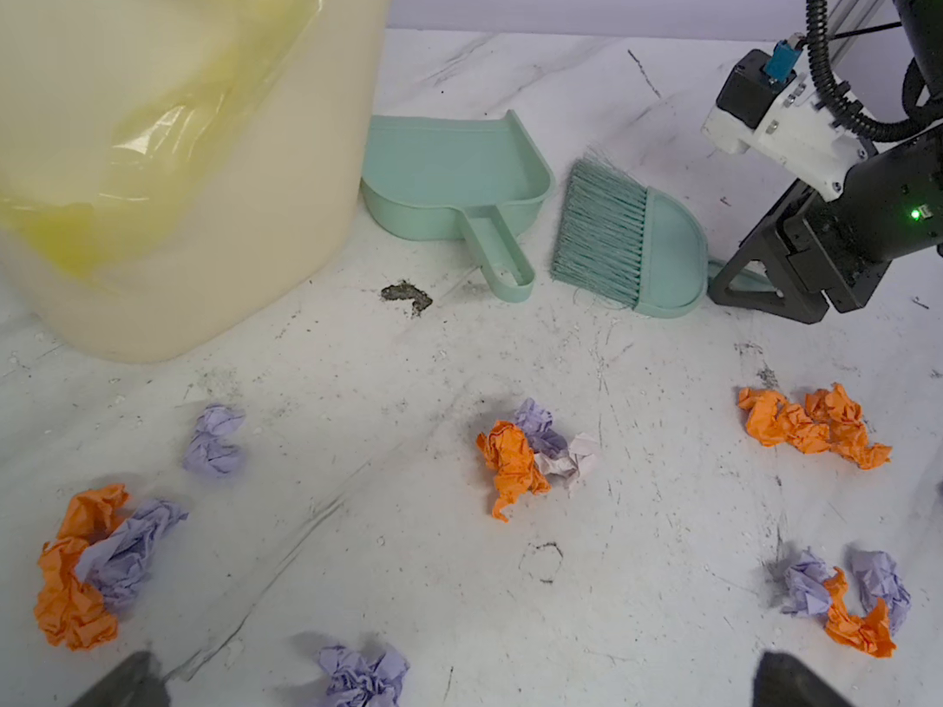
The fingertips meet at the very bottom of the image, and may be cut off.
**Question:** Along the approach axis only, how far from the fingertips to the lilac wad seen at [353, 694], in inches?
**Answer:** roughly 3.7 inches

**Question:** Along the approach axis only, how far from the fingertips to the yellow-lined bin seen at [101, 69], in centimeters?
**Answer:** roughly 11.9 centimeters

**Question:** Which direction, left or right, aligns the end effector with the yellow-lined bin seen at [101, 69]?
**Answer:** left

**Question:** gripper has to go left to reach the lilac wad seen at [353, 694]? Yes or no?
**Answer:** yes

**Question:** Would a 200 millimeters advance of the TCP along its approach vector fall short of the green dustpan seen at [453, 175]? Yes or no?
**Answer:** yes

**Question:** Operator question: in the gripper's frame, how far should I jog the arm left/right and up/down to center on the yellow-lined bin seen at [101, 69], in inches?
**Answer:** left 3.9 inches, up 3.2 inches

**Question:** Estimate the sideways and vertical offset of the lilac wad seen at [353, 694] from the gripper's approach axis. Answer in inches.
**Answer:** left 1.8 inches, down 5.3 inches

